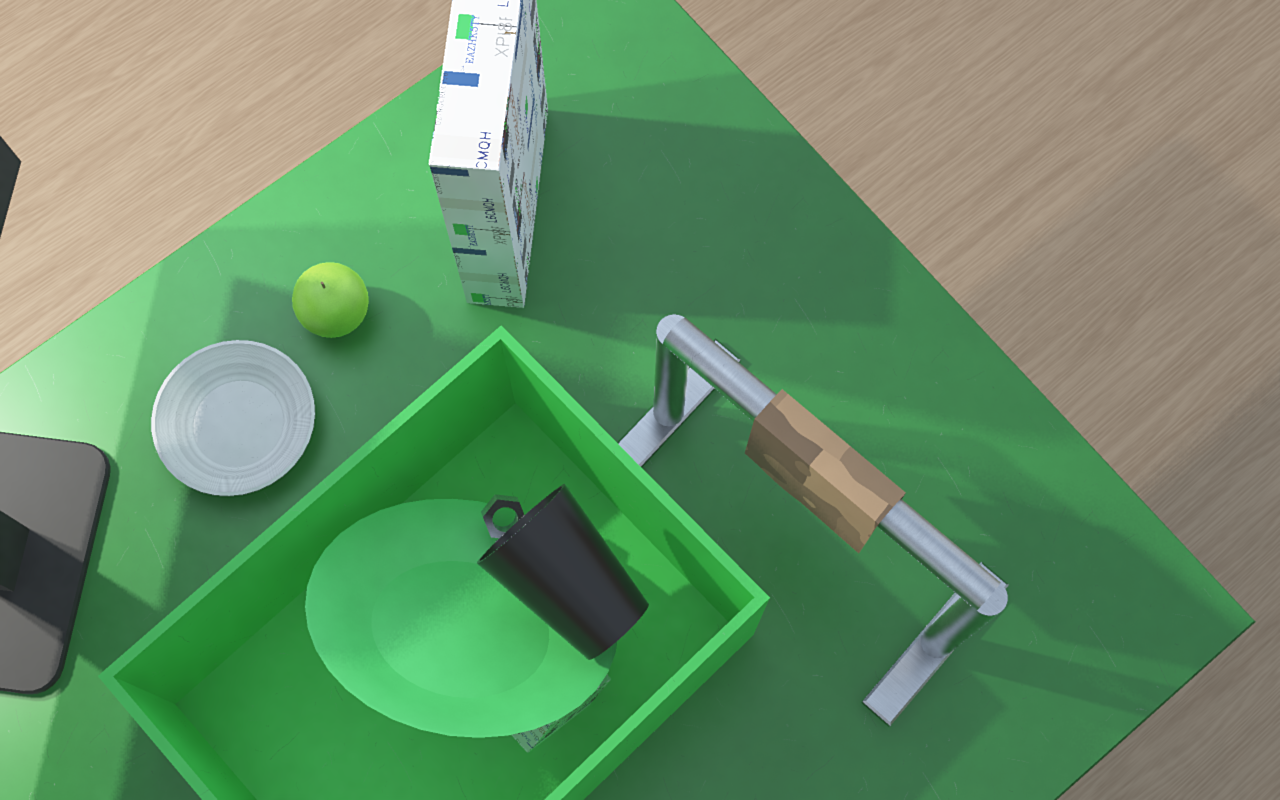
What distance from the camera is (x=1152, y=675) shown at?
1.342 metres

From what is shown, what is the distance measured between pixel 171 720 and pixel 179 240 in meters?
1.367

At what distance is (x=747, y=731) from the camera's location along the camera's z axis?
1.326 metres

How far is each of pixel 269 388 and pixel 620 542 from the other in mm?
342

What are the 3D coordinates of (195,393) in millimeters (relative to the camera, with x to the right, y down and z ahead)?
(-394, -6, 1406)

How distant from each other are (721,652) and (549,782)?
19.7cm

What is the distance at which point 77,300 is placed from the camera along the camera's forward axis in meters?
2.436

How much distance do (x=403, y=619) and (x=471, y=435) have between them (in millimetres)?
210

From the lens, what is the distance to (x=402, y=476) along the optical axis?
1.326 meters

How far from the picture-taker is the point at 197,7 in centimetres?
259.4

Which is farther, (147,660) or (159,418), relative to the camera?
(159,418)

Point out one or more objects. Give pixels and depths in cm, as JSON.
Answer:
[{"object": "box", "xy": [491, 144], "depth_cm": 117.8}]

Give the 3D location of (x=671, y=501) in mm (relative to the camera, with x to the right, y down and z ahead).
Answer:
(24, 77, 1211)

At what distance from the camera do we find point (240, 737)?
4.330 feet

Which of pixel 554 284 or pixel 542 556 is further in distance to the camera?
pixel 554 284

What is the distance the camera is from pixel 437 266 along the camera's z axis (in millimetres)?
1453

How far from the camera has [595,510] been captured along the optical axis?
138.0cm

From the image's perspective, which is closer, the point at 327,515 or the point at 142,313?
the point at 327,515
